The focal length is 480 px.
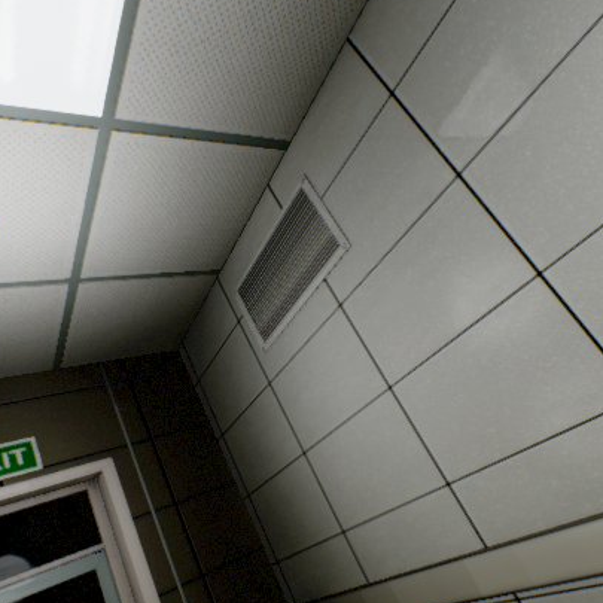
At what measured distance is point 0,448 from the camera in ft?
8.91

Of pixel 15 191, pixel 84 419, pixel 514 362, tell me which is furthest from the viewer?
pixel 84 419

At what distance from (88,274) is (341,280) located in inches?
56.1

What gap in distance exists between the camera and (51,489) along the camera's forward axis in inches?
109

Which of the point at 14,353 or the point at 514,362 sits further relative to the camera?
the point at 14,353

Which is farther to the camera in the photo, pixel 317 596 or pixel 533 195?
pixel 317 596

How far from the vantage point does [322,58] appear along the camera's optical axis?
2.32 meters

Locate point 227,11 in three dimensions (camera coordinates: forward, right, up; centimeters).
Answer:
(192, -30, 107)

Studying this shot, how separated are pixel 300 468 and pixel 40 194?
6.66ft

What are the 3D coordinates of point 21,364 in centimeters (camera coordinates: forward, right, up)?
(298, -189, -42)

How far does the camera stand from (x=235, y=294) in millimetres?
3148

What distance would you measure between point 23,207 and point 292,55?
1368mm

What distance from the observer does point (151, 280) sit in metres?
2.97

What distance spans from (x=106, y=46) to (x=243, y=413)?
226 centimetres

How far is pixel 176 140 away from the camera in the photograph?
2246 millimetres

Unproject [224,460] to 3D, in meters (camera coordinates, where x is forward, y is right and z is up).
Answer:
(3.47, -0.60, -1.22)

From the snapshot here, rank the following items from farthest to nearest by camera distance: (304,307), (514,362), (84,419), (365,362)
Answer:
(84,419) > (304,307) > (365,362) > (514,362)

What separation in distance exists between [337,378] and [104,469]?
5.63 feet

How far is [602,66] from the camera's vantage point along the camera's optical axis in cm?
161

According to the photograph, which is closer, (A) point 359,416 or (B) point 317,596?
(A) point 359,416

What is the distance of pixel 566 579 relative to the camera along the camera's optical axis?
5.52 feet

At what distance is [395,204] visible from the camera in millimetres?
2187

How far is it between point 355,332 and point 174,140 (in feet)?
4.08
